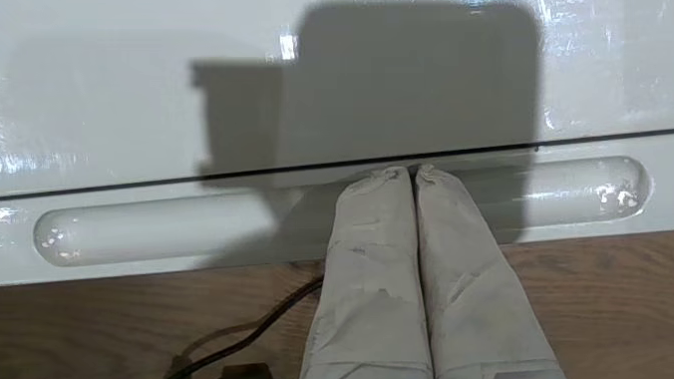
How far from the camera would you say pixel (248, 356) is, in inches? 30.2 in or so.
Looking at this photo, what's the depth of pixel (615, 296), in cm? 70.6 cm, roughly.
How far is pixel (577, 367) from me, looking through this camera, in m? I'd say 0.723 m.
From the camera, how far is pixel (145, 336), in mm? The depth is 786 mm.
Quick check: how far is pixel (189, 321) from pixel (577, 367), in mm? roughly 460 mm
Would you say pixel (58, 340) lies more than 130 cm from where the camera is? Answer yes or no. No.
